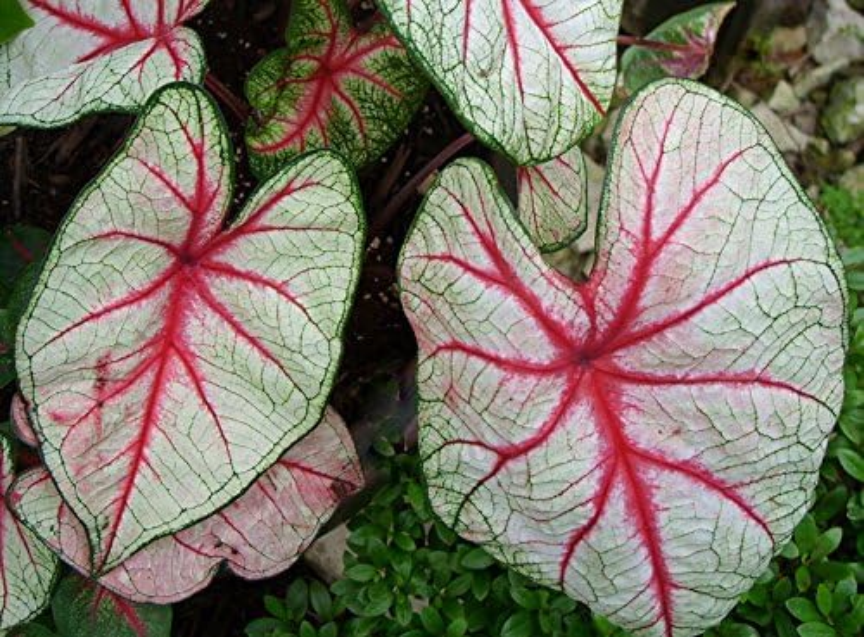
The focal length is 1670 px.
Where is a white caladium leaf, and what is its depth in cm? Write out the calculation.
Pixel: (185, 327)
Edge pixels: (92, 568), (220, 116)
Size in pixels = sqrt((220 - 92)**2 + (568 - 116)**2) = 470 px
Actual size ~ 20.7 cm
Depth = focal length * actual size / size in pixels = 1670 * 20.7 / 470 = 73.6 cm
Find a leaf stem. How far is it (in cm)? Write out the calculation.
Pixel: (419, 182)
Edge pixels: (370, 237), (467, 133)
Size in pixels = sqrt((467 - 370)**2 + (237 - 133)**2) = 142 px
Actual size ~ 7.9 cm
Depth = focal length * actual size / size in pixels = 1670 * 7.9 / 142 = 92.9 cm
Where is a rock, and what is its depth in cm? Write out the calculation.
Pixel: (329, 555)
Edge pixels: (322, 579), (339, 525)
Size in pixels = sqrt((339 - 322)**2 + (579 - 525)**2) = 57 px
Actual size ~ 3.3 cm
Depth = focal length * actual size / size in pixels = 1670 * 3.3 / 57 = 96.7 cm
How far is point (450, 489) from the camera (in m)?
0.745
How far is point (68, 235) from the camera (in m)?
0.727
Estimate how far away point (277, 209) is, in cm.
74.3
